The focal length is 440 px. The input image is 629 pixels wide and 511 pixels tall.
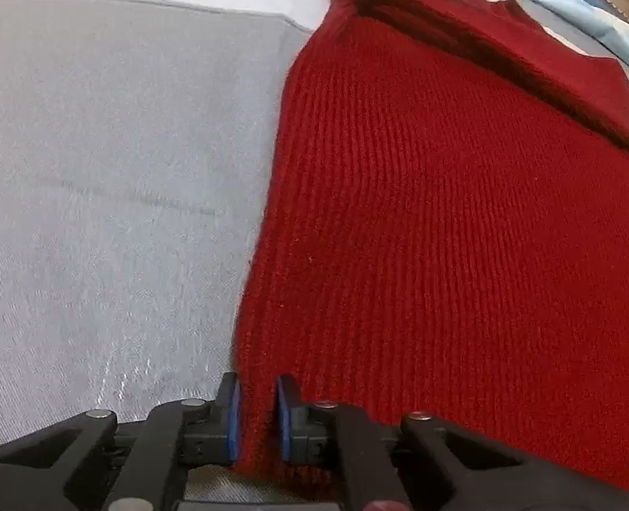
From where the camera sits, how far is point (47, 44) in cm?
24.2

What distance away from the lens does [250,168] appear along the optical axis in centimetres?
23.3

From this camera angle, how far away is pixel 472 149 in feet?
0.944

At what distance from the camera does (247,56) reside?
0.284m

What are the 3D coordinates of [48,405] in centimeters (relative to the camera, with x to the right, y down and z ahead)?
(-10.6, 6.1, 14.4)

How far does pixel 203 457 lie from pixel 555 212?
291 millimetres

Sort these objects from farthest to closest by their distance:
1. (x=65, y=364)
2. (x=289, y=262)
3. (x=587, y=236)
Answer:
(x=587, y=236) > (x=289, y=262) > (x=65, y=364)

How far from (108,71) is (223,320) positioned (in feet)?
0.609

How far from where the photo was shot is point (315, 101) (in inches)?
10.40

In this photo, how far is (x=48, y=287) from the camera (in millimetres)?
168

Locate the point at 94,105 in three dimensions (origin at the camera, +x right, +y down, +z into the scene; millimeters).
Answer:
(-129, -92, 225)

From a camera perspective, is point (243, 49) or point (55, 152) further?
point (243, 49)

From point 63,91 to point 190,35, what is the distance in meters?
0.105

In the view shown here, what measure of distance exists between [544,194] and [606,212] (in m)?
0.081

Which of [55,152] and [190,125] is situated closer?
[55,152]

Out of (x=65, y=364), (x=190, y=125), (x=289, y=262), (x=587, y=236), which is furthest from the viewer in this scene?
(x=587, y=236)

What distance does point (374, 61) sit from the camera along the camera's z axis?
308 millimetres

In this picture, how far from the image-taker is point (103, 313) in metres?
0.171

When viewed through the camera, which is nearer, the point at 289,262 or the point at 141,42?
the point at 289,262

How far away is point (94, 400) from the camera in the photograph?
0.152 metres

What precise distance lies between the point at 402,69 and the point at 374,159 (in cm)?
11.5

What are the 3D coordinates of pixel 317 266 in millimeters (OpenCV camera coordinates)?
(1, 5, 195)

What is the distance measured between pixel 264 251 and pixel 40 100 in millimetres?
173
